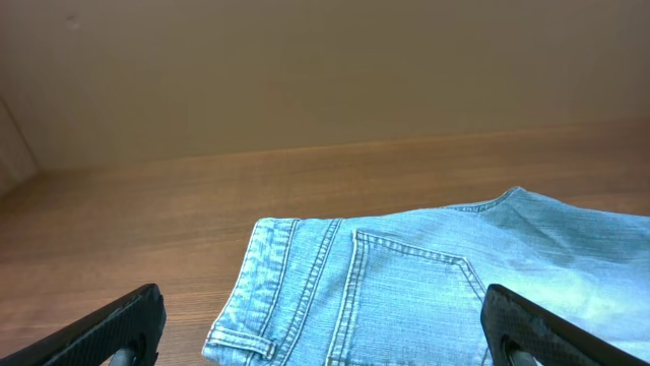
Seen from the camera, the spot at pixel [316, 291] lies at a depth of 28.1 centimetres.
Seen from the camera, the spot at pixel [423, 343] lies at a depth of 24.4 centimetres.
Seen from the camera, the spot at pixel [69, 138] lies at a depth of 60.6 centimetres.
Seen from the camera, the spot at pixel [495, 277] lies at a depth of 29.1 centimetres.
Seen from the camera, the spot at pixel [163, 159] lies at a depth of 63.2 centimetres.
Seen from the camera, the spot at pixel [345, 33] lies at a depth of 52.5 centimetres.
